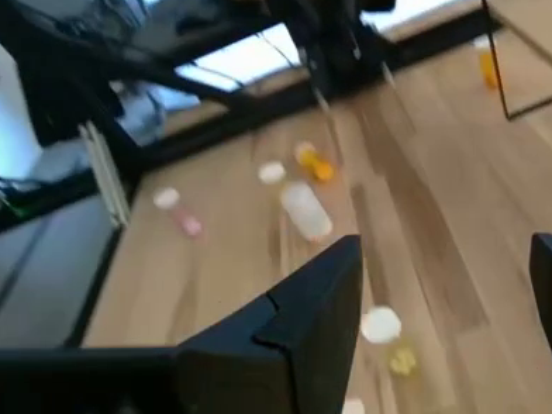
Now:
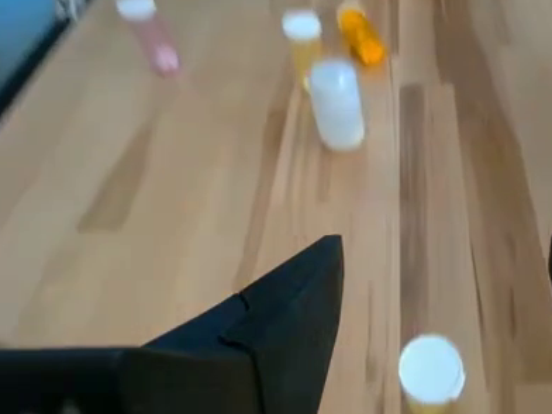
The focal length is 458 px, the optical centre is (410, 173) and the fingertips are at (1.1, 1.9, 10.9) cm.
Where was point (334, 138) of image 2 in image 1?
[311, 233]
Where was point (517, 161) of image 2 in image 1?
[435, 208]
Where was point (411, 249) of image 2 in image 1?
[377, 284]
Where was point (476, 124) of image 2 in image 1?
[404, 195]
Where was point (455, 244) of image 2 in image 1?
[405, 271]
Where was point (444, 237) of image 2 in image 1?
[396, 269]
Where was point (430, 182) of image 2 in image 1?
[381, 240]
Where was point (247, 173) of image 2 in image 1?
[263, 276]
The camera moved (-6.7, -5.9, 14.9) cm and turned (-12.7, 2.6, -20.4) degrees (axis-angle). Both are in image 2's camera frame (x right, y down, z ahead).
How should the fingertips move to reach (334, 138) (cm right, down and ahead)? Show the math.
Match in image 1: (311, 233)
Lens distortion: small
With the camera's turn undone = (311, 233) rotated by (12.7, -2.6, 20.4) degrees = (292, 91)
Disparity in y = 91 - 138 = -47 px
Pixels from centre = 91 - 173 = -82 px
Depth = (focal length × move down - pixels from centre × move ahead) / disparity = (458 × (-5.9) - (-82) × 14.9) / (-47) = (-2702.2 - (-1221.8)) / (-47) = -1480.4 / (-47) = 31.5 cm
Right of the camera = (x - centre x) × depth / focal length = (334 - 410) × 31.5 / 458 = -5.2 cm
Down from the camera = (y - centre y) × depth / focal length = (138 - 173) × 31.5 / 458 = -2.4 cm
Offset = (right, down, depth) - fingertips = (-5.2, -2.4, 31.5) - (1.1, 1.9, 10.9) = (-6.3, -4.3, 20.6) cm
If I closed now, would that point be between the fingertips? no
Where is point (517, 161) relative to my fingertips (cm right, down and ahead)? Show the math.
Match in image 1: (435, 208)
Lens distortion: small
With the camera's turn undone = (435, 208) rotated by (12.7, -2.6, 20.4) degrees = (419, 111)
Disparity in x = 419 - 517 = -98 px
Pixels from centre = 419 - 410 = 9 px
Depth = (focal length × move right - pixels from centre × move ahead) / disparity = (458 × (-6.7) - 9 × 14.9) / (-98) = (-3068.6 - 134.1) / (-98) = -3202.7 / (-98) = 32.7 cm
Right of the camera = (x - centre x) × depth / focal length = (517 - 410) × 32.7 / 458 = 7.6 cm
Down from the camera = (y - centre y) × depth / focal length = (161 - 173) × 32.7 / 458 = -0.9 cm
Offset = (right, down, depth) - fingertips = (7.6, -0.9, 32.7) - (1.1, 1.9, 10.9) = (6.5, -2.8, 21.8) cm
If I closed now, would that point be between the fingertips? no
